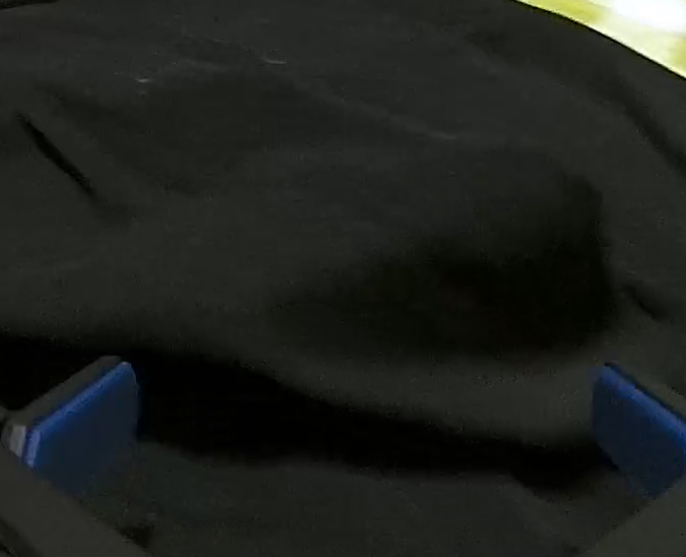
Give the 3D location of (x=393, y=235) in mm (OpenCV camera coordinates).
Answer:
(15, -12, 224)

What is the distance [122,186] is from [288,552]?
0.563ft

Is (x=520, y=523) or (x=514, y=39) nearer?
(x=520, y=523)

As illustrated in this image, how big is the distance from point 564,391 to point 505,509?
41 mm

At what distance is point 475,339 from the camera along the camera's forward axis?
0.753 ft

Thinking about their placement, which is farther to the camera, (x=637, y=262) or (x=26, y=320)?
(x=637, y=262)

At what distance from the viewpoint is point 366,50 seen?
0.417 m

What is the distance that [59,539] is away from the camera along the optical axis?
0.217 ft

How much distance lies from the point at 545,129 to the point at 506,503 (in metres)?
0.236

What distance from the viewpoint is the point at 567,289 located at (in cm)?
24.1

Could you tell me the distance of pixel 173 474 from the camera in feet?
0.696

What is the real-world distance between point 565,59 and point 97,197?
0.285 meters

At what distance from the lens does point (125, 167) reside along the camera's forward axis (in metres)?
0.314

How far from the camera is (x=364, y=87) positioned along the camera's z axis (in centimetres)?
39.0

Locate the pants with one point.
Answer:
(375, 156)

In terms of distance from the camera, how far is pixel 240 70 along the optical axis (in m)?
0.329

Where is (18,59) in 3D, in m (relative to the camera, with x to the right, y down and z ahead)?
(-0.168, -0.109, 0.361)

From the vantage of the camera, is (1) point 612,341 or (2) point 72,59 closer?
(1) point 612,341
